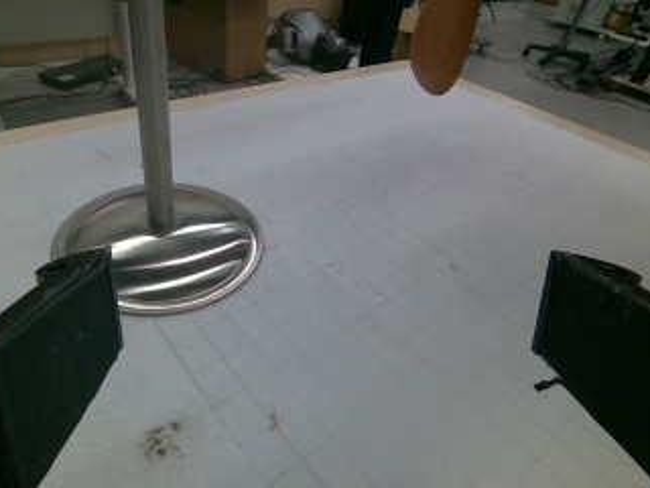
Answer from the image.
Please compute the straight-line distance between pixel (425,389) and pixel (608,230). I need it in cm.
Looks like 28.4 centimeters.
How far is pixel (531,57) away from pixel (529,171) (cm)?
It's about 366.8 centimeters.
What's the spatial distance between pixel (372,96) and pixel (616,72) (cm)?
About 343.4 centimeters apart.
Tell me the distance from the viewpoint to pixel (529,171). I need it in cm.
Approximately 50.3 centimeters.
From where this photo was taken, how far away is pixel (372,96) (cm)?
Roughly 61.8 centimeters from the viewpoint.
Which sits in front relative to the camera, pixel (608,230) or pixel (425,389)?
Pixel (425,389) is the nearer one.
